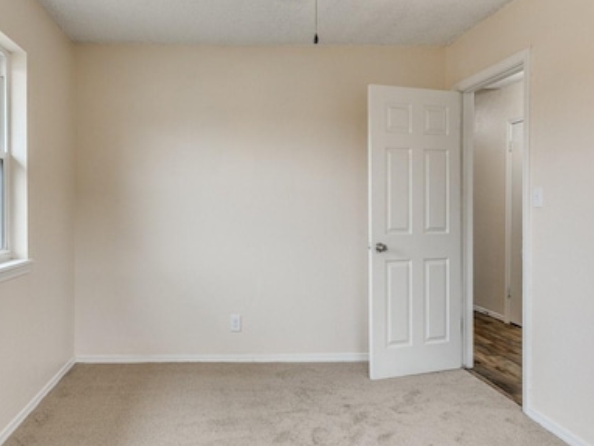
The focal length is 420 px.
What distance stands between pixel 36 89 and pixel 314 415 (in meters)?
2.48

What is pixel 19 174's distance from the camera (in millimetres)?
2211

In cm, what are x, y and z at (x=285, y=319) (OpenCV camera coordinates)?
(-11, 72, 320)

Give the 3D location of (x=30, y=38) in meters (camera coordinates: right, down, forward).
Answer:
(-1.52, -1.06, 2.21)

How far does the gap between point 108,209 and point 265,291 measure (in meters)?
1.32

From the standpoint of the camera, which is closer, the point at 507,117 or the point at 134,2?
the point at 134,2

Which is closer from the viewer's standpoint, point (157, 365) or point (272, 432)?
point (272, 432)

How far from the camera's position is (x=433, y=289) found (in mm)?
3075

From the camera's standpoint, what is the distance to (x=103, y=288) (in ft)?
9.85

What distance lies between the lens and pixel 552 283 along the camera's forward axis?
7.82 ft

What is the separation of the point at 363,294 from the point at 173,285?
143 centimetres

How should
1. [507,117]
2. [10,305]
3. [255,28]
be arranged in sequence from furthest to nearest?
[507,117] → [255,28] → [10,305]

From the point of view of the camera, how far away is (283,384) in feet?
9.15

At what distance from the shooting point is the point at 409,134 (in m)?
2.96

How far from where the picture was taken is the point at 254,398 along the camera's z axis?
101 inches

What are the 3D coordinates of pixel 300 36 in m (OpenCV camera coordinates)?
(0.01, -1.32, 2.94)

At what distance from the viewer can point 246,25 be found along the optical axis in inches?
107

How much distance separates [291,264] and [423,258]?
0.93 metres

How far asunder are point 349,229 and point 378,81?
1.15 m

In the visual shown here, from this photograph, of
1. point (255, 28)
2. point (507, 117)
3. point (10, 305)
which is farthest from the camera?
point (507, 117)

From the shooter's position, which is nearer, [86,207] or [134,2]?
[134,2]

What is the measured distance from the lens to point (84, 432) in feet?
6.85

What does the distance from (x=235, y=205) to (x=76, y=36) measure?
165 centimetres
